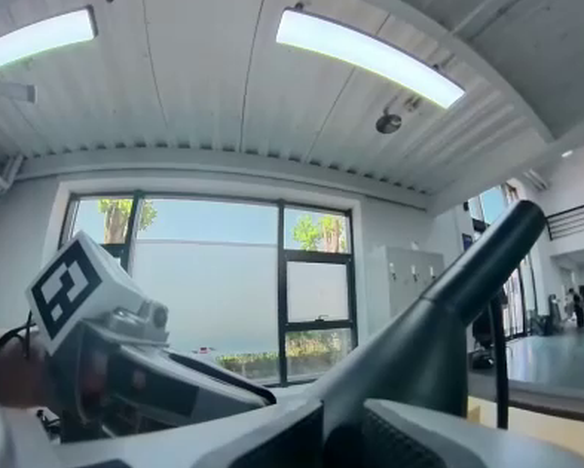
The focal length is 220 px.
Next: the spot at (335, 226) or the spot at (309, 127), which is closer to the camera?
the spot at (309, 127)
Next: the spot at (424, 193) or the spot at (195, 238), which is closer to the camera?
the spot at (195, 238)
Next: the spot at (412, 125) or the spot at (180, 198), which is closer to the camera?
the spot at (412, 125)
Guess how far the spot at (387, 104) is from the lens. Roughly is fine. Say it as you would aloud.
six feet
